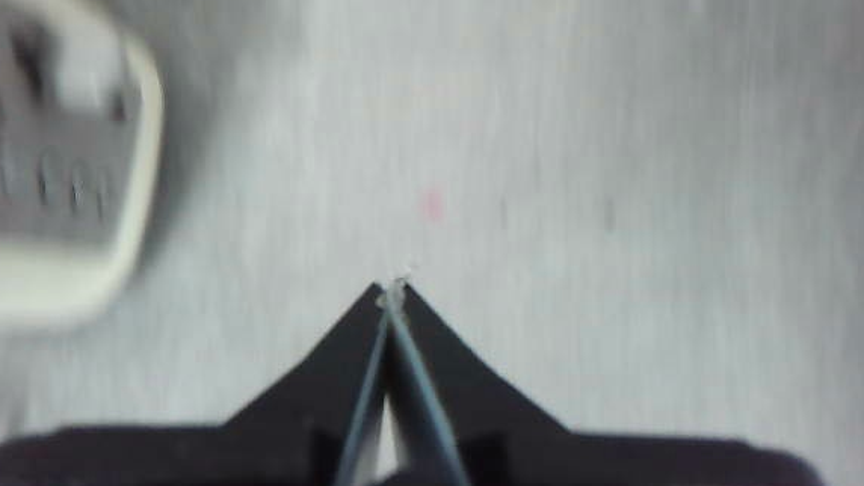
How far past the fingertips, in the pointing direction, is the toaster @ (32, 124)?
120 millimeters
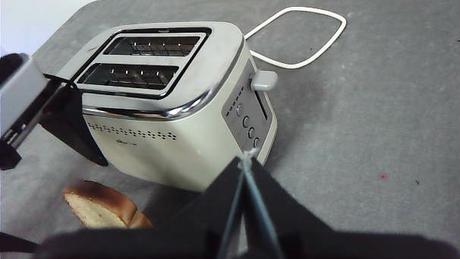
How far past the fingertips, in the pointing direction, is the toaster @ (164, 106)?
191 millimeters
